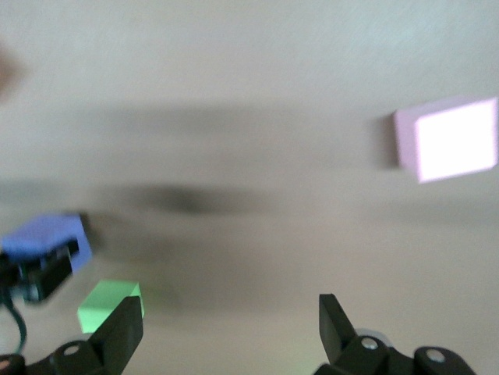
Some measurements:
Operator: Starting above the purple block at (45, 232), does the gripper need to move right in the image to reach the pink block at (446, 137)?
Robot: yes
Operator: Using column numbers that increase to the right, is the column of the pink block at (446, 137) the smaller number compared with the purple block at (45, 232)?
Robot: no
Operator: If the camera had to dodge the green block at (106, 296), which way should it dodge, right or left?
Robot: right
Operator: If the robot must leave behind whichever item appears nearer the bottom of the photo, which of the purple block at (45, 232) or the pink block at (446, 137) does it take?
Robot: the pink block
